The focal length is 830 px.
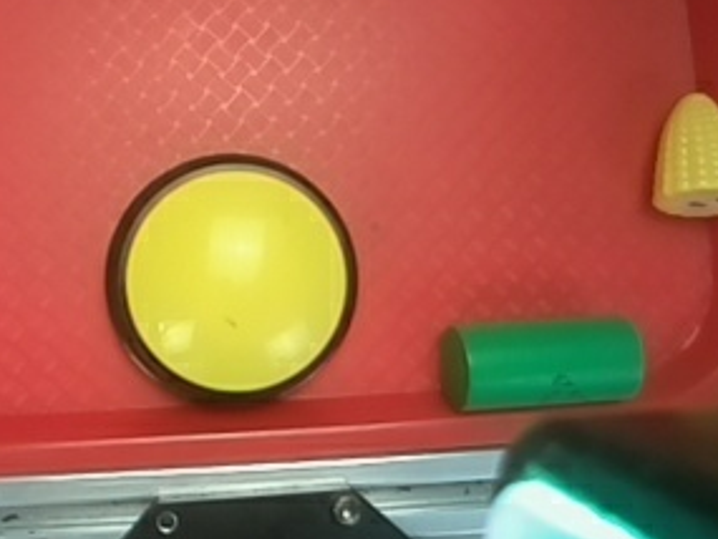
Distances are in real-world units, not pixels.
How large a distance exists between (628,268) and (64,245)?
0.677 feet

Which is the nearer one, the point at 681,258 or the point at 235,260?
the point at 235,260

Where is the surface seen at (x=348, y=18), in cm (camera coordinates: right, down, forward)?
(-0.3, -9.2, 31.0)

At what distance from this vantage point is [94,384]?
0.929 ft

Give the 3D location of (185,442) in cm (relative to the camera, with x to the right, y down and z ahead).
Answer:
(-5.7, 5.8, 27.6)

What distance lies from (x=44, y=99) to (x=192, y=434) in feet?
0.429

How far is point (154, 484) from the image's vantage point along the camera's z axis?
0.282 meters

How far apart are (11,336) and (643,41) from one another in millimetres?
260

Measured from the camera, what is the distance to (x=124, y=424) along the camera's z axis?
27.8 cm

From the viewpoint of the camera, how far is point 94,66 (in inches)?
11.39

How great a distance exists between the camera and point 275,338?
0.867 feet

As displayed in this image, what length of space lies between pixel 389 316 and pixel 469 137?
0.072 meters

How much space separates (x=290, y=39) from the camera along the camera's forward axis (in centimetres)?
30.5

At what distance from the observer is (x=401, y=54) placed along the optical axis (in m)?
0.313

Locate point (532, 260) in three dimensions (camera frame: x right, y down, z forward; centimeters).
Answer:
(6.3, -0.3, 31.9)

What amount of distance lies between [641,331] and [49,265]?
21.7cm

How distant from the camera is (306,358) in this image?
270 millimetres

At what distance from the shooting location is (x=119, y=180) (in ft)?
0.949

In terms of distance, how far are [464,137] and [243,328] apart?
114 millimetres
